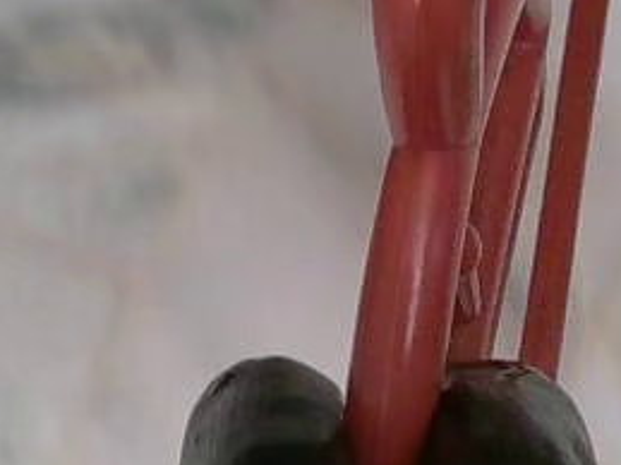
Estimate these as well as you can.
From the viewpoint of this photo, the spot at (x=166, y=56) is 74cm away.
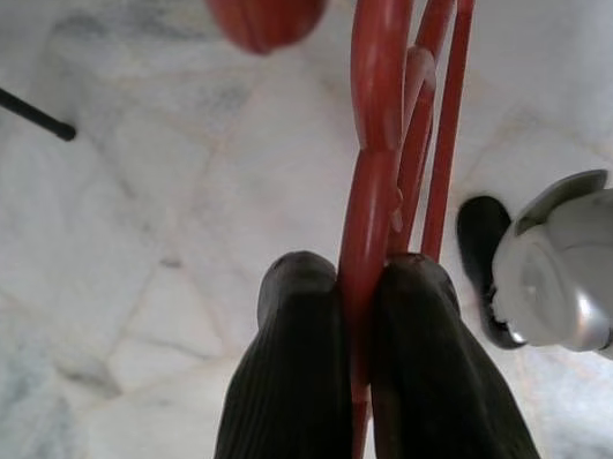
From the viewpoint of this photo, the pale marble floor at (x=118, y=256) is 72cm away.
